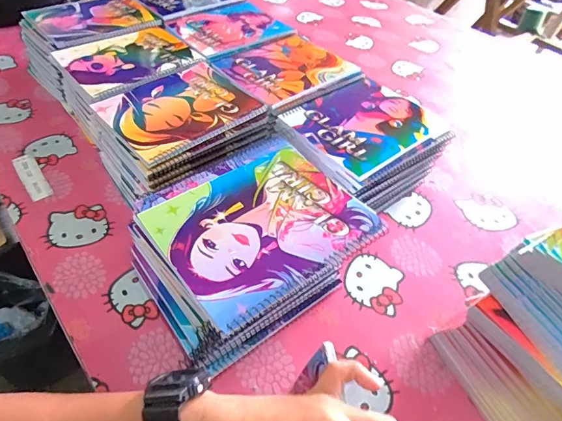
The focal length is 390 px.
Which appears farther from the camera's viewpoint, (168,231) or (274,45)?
(274,45)

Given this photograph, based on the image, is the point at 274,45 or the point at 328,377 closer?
the point at 328,377

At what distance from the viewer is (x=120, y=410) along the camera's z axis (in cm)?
25.3

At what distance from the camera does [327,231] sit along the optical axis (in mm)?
387

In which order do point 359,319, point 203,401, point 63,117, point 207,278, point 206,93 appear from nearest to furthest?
point 203,401 → point 207,278 → point 359,319 → point 206,93 → point 63,117

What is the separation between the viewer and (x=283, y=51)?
2.188 ft

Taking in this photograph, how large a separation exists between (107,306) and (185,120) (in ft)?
0.848

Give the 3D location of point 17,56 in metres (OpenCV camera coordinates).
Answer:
(-0.547, -0.322, 0.738)

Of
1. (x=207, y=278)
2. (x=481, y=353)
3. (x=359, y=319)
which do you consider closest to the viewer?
(x=207, y=278)

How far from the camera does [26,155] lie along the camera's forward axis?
0.579 m

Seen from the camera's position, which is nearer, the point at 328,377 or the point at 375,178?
the point at 328,377

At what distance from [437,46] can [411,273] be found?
746mm

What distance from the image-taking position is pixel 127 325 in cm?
43.2

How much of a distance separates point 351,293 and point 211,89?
344mm

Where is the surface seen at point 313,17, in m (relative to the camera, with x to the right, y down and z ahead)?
(0.085, -0.533, 1.084)

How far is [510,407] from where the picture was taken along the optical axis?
0.423m

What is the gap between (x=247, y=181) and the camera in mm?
414

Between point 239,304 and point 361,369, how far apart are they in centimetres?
10.2

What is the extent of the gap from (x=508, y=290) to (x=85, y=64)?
612mm

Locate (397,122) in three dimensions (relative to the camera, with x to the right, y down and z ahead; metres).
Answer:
(0.158, -0.124, 0.568)

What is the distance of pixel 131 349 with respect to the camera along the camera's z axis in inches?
16.61

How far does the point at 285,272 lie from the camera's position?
0.346m

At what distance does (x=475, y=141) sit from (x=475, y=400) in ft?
1.743
